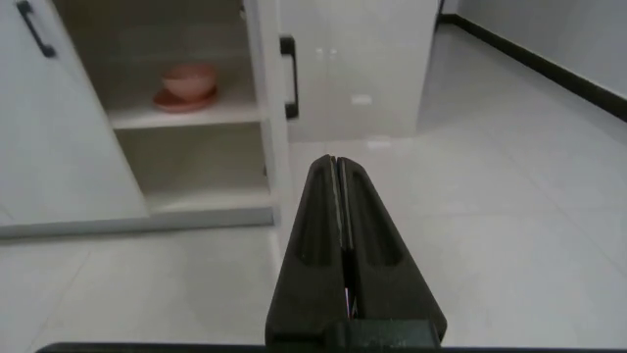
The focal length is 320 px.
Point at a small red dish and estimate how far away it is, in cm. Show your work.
Location: (170, 103)
Endpoints: (153, 102), (214, 99)
Span in pixels = √((214 − 153)² + (102 − 99)²) = 61 px
Actual span ≈ 16.4 cm
Distance from the camera = focal length × actual span ÷ span in pixels = 320 × 16.4 ÷ 61 = 86.0 cm
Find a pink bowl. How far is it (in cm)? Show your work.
Location: (188, 88)
Endpoints: (164, 82), (215, 82)
Span in pixels = 215 − 164 = 51 px
Actual span ≈ 12.7 cm
Distance from the camera = focal length × actual span ÷ span in pixels = 320 × 12.7 ÷ 51 = 79.7 cm
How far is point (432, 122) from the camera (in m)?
1.599
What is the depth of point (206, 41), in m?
1.154
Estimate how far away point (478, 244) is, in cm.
99.4
